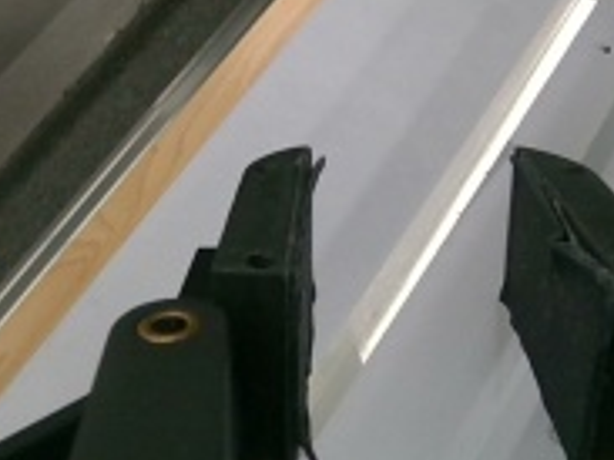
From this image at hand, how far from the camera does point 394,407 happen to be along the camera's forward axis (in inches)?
13.04

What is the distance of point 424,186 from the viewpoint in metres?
0.38

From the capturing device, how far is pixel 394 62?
42.8 centimetres

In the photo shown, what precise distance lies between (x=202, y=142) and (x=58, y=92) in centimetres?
109.5

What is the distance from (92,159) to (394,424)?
1.12 m

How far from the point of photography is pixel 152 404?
0.06 m

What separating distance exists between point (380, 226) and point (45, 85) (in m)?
1.27

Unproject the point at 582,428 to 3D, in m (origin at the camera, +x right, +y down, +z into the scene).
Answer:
(0.030, 0.021, 0.080)

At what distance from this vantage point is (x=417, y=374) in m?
0.33

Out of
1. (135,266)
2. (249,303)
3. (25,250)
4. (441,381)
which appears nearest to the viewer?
(249,303)

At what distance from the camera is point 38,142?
4.594 ft

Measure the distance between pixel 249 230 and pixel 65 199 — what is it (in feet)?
4.27

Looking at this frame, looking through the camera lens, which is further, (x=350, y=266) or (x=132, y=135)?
(x=132, y=135)

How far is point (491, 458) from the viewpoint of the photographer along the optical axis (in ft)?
1.01

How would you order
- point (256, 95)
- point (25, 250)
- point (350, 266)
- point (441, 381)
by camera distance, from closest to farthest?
point (441, 381) → point (350, 266) → point (256, 95) → point (25, 250)

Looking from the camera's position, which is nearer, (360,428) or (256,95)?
(360,428)

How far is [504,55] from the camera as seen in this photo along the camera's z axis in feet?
1.33

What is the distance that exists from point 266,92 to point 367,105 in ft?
0.22

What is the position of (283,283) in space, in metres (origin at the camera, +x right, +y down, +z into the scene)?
(-0.002, 0.005, 0.076)

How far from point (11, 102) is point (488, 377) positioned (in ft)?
4.51

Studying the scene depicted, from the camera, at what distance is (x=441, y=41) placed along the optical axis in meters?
0.42

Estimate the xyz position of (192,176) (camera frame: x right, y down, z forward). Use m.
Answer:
(-0.067, -0.032, 0.433)

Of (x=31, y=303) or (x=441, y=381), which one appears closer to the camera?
(x=441, y=381)
